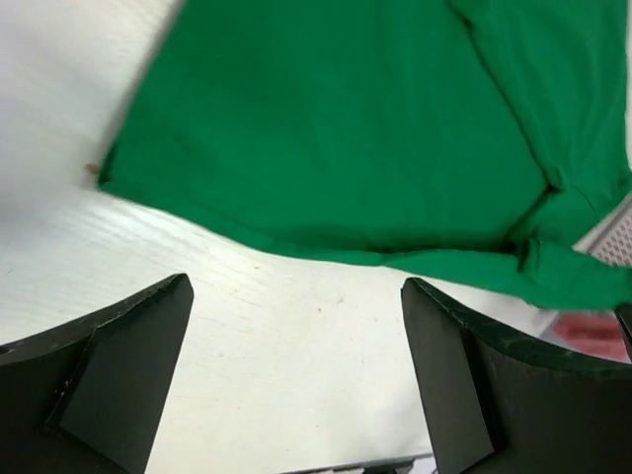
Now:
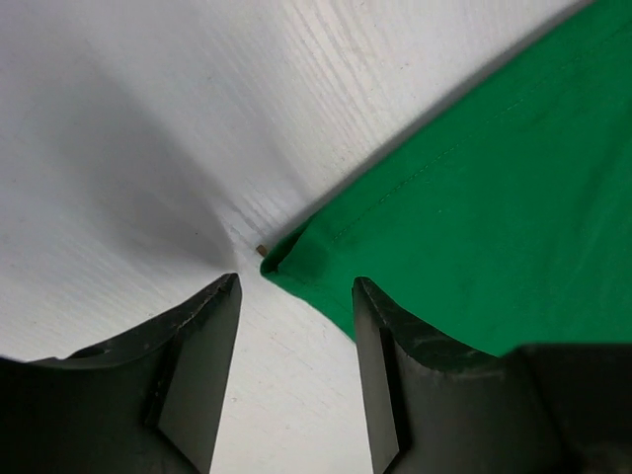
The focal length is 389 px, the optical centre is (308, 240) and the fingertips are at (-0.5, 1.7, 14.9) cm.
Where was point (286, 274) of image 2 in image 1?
[120, 180]
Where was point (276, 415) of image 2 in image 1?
[202, 344]
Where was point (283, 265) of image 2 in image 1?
[114, 171]
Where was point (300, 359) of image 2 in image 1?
[196, 278]
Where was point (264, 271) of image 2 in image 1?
[99, 186]
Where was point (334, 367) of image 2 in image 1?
[233, 276]
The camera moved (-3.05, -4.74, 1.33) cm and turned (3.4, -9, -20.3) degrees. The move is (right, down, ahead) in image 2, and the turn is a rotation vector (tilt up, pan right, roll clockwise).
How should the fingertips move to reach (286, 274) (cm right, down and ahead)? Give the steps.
Match in image 1: (120, 180)
Lens distortion: small
Without the rotation = (120, 180) rotated by (-3.4, 9, 20.3) degrees = (217, 159)
Parallax in y = 159 - 274 = -115 px
Pixels from centre = 159 - 240 = -81 px
Depth = (focal length * move down - pixels from centre * move ahead) / parallax = (389 * (-4.74) - (-81) * 1.33) / (-115) = (-1843.86 - (-107.73)) / (-115) = -1736.13 / (-115) = 15.1 cm
Right of the camera = (x - centre x) * depth / focal length = (286 - 308) * 15.1 / 389 = -0.9 cm
Down from the camera = (y - centre y) * depth / focal length = (274 - 240) * 15.1 / 389 = 1.3 cm
From the fingertips = (right, down, depth) - fingertips = (-0.9, 1.3, 15.1) - (-0.5, 1.7, 14.9) = (-0.4, -0.4, 0.2) cm
Would the fingertips close on that exact spot? yes
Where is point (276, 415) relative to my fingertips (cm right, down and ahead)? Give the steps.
Match in image 1: (202, 344)
Lens distortion: small
Without the rotation = (202, 344) rotated by (-3.4, 9, 20.3) degrees = (231, 332)
Parallax in y = 332 - 415 = -83 px
Pixels from centre = 332 - 240 = 92 px
Depth = (focal length * move down - pixels from centre * move ahead) / parallax = (389 * (-4.74) - 92 * 1.33) / (-83) = (-1843.86 - 122.36) / (-83) = -1966.22 / (-83) = 23.7 cm
Right of the camera = (x - centre x) * depth / focal length = (276 - 308) * 23.7 / 389 = -1.9 cm
Down from the camera = (y - centre y) * depth / focal length = (415 - 240) * 23.7 / 389 = 10.7 cm
From the fingertips = (right, down, depth) - fingertips = (-1.9, 10.7, 23.7) - (-0.5, 1.7, 14.9) = (-1.4, 9.0, 8.8) cm
Would the fingertips close on that exact spot? no
